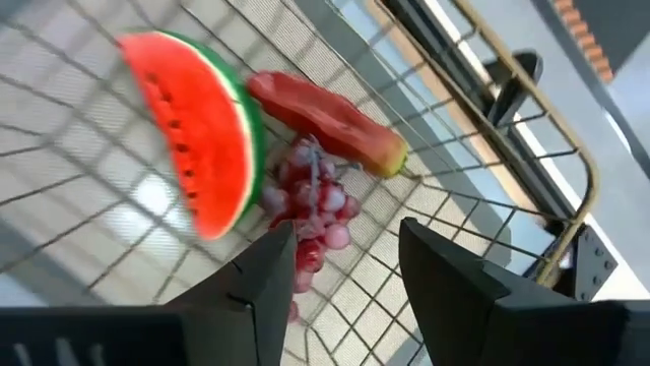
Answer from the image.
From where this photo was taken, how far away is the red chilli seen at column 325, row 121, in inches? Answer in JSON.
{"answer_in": 9.2}

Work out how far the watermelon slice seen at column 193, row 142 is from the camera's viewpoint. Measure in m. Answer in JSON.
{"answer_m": 0.223}

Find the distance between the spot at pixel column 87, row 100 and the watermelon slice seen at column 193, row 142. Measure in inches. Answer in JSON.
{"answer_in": 3.0}

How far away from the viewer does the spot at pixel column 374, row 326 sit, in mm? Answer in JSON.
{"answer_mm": 303}

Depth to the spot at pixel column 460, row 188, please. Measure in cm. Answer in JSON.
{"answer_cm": 31.1}

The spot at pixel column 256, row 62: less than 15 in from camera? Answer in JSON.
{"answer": true}

